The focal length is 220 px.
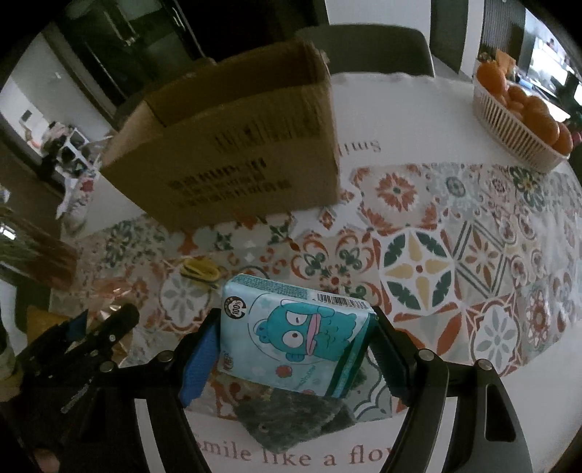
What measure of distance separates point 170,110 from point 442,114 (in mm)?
444

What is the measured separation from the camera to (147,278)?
27.1 cm

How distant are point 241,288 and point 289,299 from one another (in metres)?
0.021

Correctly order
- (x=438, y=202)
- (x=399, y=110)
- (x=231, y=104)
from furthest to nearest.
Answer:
(x=399, y=110) → (x=438, y=202) → (x=231, y=104)

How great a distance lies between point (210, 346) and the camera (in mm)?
89

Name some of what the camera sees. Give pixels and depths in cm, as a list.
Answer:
- tile-patterned cloth (455, 255): 20.2 cm
- open cardboard box (236, 146): 15.5 cm
- table (418, 109): 29.3 cm

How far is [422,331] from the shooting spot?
0.184 metres

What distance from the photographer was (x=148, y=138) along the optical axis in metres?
0.225

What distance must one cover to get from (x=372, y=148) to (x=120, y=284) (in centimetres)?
32.6

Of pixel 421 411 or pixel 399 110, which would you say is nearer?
pixel 421 411

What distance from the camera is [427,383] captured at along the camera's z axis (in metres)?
0.055

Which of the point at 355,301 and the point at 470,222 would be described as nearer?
the point at 355,301

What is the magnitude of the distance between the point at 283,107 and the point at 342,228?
0.147 meters

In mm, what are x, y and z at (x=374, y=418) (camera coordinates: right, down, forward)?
(77, 162, 162)

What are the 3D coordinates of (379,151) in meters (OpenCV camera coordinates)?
(0.117, -0.137, 0.271)

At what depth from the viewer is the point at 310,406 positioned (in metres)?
0.154

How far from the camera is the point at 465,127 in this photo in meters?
0.263

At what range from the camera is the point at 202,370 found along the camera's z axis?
0.078 metres
